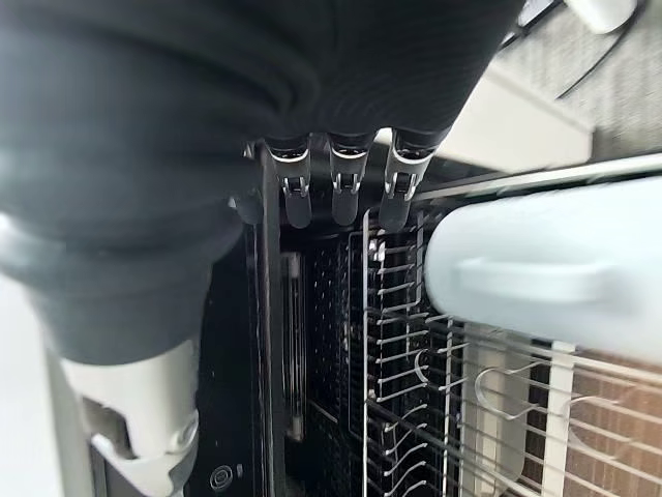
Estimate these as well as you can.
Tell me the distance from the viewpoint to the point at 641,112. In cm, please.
49.1 centimetres
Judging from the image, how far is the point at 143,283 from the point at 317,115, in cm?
4.7 centimetres
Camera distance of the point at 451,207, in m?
0.284 metres
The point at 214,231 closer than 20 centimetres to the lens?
yes
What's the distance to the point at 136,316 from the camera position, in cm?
6.1 centimetres
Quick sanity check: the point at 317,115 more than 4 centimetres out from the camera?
yes
